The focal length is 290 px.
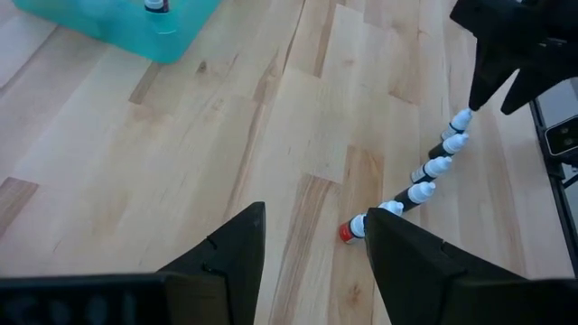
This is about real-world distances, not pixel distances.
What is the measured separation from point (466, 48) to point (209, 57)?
39.4 centimetres

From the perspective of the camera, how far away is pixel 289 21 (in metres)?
0.375

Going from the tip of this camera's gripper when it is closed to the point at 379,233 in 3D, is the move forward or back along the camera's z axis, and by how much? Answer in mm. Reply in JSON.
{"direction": "back", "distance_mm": 18}

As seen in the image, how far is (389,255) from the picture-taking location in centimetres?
8.5

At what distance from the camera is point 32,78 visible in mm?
256

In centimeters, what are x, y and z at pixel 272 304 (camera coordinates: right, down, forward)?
(-1.5, 10.8, 22.6)

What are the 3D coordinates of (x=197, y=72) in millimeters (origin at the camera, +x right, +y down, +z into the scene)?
(-98, -96, 304)

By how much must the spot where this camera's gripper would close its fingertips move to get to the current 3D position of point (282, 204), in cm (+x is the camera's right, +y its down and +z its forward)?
(-1.8, 1.6, 15.4)

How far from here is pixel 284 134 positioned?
0.975ft

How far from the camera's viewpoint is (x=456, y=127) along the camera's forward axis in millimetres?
331

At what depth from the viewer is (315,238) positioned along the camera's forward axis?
25.7cm

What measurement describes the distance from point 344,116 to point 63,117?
0.877ft

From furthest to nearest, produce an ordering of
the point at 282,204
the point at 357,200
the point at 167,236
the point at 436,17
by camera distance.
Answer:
1. the point at 436,17
2. the point at 357,200
3. the point at 282,204
4. the point at 167,236

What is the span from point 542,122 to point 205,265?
1.738ft

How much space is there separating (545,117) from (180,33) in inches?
19.85

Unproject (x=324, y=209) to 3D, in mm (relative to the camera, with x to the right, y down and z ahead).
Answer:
(31, 41, 272)

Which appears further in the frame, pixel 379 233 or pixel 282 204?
pixel 282 204

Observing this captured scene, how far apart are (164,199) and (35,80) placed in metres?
0.160

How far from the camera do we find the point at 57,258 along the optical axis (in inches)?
8.01

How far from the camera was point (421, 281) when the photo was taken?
70 millimetres

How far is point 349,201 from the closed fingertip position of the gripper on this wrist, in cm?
18.0

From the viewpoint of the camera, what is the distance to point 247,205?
0.255 metres

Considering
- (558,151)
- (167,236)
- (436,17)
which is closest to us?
(167,236)

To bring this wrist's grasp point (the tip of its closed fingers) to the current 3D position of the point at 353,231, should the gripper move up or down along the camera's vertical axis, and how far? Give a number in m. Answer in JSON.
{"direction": "down", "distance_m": 0.036}

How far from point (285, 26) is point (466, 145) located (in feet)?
0.885

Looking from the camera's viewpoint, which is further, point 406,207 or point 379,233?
point 406,207

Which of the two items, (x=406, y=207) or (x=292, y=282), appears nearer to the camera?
(x=292, y=282)
